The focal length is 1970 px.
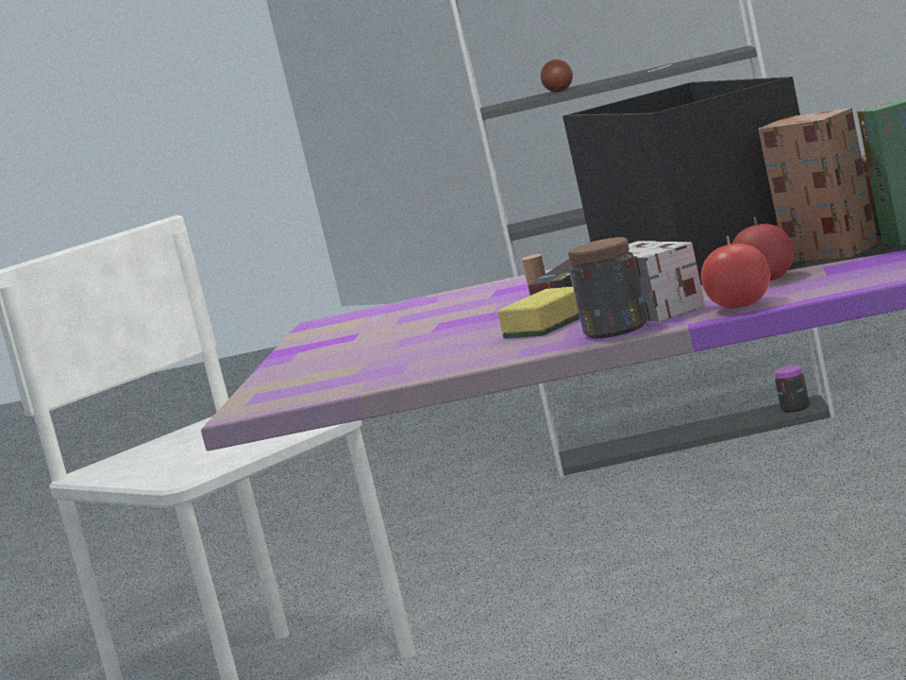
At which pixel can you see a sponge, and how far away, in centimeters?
(539, 314), 237.5 centimeters

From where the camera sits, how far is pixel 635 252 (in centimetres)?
233.2

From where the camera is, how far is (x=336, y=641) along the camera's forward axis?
12.366 feet

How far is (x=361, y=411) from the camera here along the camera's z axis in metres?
2.285

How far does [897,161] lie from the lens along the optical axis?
2.391 m

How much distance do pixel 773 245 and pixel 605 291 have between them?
0.764 ft

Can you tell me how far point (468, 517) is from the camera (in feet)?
14.478

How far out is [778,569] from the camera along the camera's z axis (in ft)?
11.761

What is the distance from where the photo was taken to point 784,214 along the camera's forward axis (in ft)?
8.036

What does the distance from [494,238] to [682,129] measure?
468.2 cm

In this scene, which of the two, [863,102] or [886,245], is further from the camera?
[863,102]

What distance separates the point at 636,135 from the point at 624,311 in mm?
325

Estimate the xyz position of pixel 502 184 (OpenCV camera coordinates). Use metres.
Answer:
(0.176, -0.552, 7.017)

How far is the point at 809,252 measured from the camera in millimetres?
2442

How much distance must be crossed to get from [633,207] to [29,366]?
1.377 m

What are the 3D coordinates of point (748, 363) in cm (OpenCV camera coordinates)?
(78.8, 6.2, 525.4)

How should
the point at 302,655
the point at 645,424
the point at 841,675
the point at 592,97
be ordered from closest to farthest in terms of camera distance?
the point at 841,675
the point at 302,655
the point at 645,424
the point at 592,97

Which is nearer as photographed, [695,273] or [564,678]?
[695,273]
